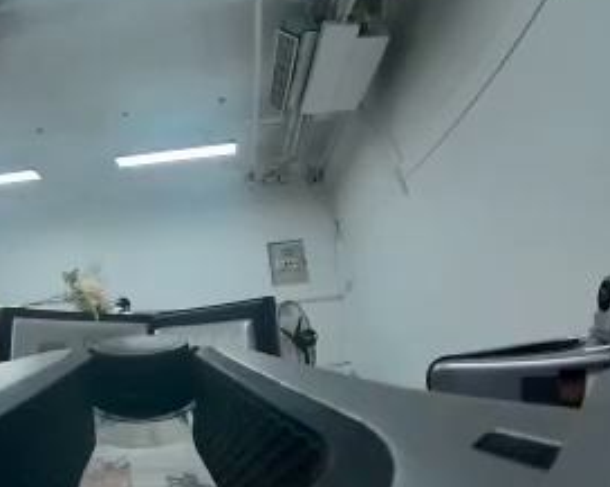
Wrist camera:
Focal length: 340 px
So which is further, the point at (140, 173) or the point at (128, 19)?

the point at (140, 173)

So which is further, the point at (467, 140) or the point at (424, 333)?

the point at (424, 333)

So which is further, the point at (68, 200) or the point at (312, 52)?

the point at (68, 200)

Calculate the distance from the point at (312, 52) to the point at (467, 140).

around 4.0 ft

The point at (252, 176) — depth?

around 15.3 ft

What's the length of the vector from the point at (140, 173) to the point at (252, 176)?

around 5.2 ft

